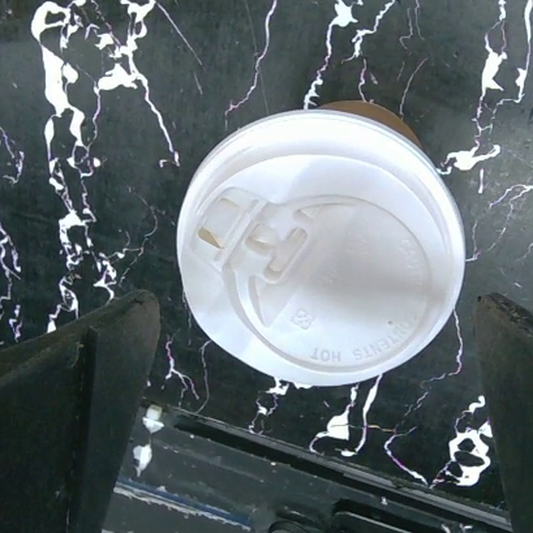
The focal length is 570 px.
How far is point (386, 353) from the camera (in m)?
0.177
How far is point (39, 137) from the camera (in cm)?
28.1
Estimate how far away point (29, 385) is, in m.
0.088
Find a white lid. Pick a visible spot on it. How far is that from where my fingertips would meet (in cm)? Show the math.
Where the fingertips would meet: at (311, 303), depth: about 14.9 cm
White lid: at (318, 237), depth: about 16.0 cm
Ahead = object depth - fingertip depth = 16.0 - 14.9 = 1.1 cm
Right of the fingertips: about 0.1 cm
Down from the fingertips: about -1.7 cm
Distance = sqrt(ahead^2 + right^2 + down^2) = sqrt(1.1^2 + 0.1^2 + (-1.7)^2) = 2.0 cm
